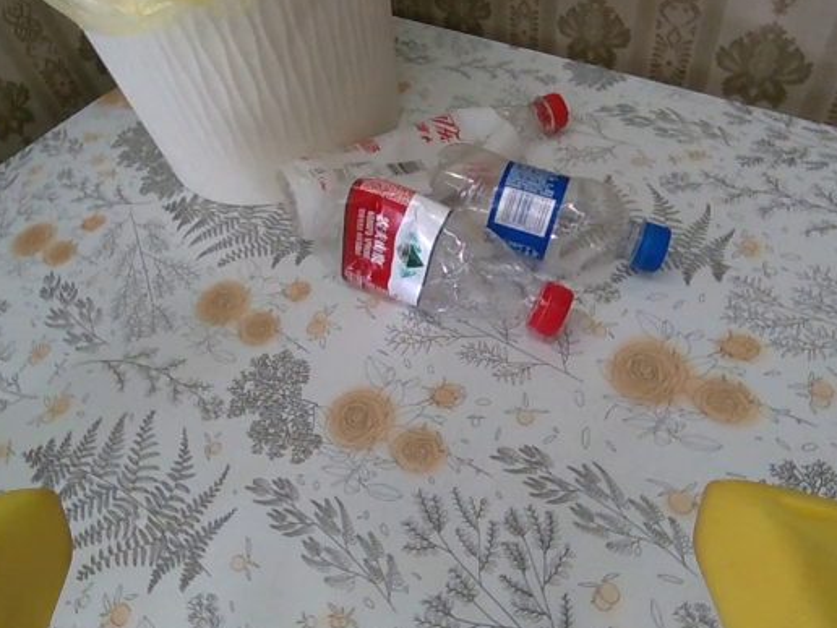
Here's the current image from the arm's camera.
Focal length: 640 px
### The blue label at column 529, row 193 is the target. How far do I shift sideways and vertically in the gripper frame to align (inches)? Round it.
right: 4 / down: 2

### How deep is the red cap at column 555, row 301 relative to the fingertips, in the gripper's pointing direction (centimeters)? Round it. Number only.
27

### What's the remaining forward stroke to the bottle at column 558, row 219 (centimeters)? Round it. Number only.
31

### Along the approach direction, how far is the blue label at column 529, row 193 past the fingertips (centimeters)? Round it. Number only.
32

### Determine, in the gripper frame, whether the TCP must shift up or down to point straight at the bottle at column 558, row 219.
down

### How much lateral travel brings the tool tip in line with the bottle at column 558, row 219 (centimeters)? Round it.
right: 12

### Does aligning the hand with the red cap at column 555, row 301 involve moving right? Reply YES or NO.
YES

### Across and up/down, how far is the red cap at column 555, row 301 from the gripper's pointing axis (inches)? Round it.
right: 4 / down: 4

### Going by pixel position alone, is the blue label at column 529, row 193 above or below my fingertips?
above

